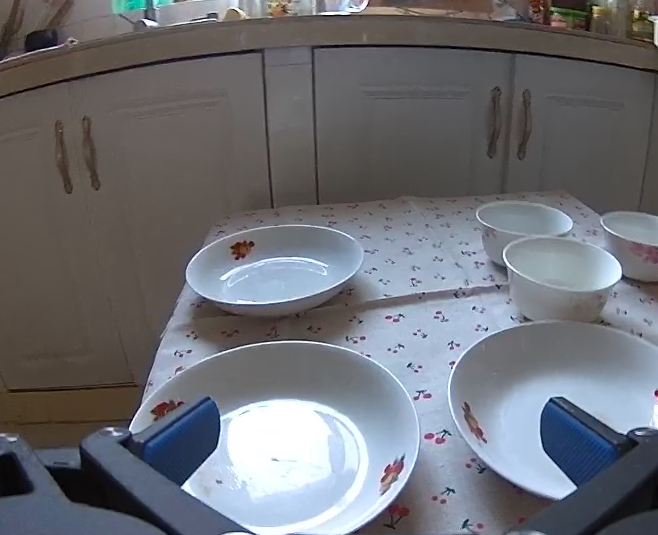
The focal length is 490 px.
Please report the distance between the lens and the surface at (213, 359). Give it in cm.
The depth is 34.8 centimeters.

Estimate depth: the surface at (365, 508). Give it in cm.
23.9 centimeters from the camera.

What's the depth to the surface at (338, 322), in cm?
It's 43.9 centimeters away.

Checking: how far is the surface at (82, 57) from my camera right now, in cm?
71.9 centimeters.

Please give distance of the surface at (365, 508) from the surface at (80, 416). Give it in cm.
About 108.2 centimeters, straight-line.

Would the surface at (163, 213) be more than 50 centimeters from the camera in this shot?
Yes.

